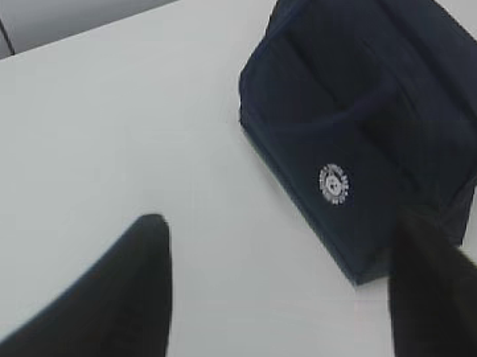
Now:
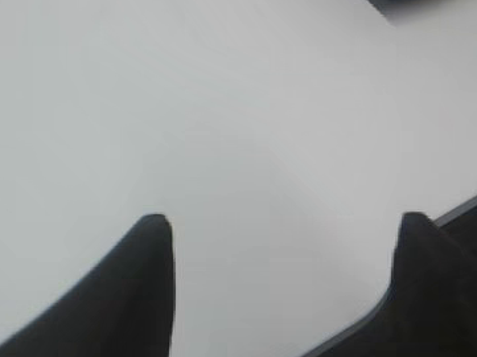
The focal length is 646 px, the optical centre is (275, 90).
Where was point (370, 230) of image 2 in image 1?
out of view
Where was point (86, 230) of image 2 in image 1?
out of view
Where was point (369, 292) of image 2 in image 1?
out of view
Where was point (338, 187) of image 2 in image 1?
out of view
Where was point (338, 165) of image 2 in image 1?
out of view
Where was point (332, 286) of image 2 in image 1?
out of view
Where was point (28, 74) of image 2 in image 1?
hidden
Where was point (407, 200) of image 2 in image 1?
out of view
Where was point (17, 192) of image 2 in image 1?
out of view
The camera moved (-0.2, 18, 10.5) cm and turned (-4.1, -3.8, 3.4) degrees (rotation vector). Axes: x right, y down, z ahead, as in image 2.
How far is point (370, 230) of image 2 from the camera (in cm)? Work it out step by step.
Match in image 1: out of view, so can't triangulate
Depth by eye ≈ 34.6 cm
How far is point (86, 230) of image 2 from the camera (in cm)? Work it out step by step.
Match in image 1: out of view, so can't triangulate
Depth by eye ≈ 35.3 cm
